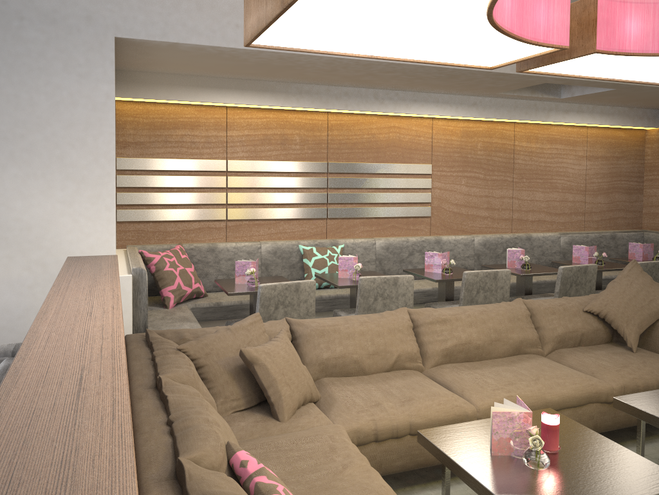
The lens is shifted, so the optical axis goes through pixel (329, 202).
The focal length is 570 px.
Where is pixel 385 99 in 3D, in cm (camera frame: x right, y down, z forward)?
(50, -92, 506)

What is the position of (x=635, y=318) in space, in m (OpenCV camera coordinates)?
(1.79, 0.68, 3.33)

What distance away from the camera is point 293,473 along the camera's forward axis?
1923mm

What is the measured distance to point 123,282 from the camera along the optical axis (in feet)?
10.8

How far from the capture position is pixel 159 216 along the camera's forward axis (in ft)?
15.0

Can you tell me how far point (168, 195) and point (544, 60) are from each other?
3.13 meters

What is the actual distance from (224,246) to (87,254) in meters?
1.49

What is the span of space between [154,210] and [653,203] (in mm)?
5350

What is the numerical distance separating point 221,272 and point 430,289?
1770 mm

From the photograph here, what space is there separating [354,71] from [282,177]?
3.93 feet

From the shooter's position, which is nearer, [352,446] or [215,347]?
[352,446]

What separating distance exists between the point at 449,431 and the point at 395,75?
2.83m

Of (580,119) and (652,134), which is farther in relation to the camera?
(652,134)

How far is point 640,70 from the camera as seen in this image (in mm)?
2628

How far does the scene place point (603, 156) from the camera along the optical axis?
6.25 meters

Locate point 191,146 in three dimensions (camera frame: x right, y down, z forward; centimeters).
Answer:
(-113, -46, 466)

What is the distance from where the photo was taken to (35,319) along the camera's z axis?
5.02 ft

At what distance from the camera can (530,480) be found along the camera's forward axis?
1.87 metres

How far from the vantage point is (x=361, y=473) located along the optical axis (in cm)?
195

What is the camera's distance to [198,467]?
1450mm

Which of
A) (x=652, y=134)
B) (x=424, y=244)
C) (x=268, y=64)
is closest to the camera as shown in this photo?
(x=268, y=64)

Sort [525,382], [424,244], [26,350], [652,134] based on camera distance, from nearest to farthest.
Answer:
[26,350] → [525,382] → [424,244] → [652,134]
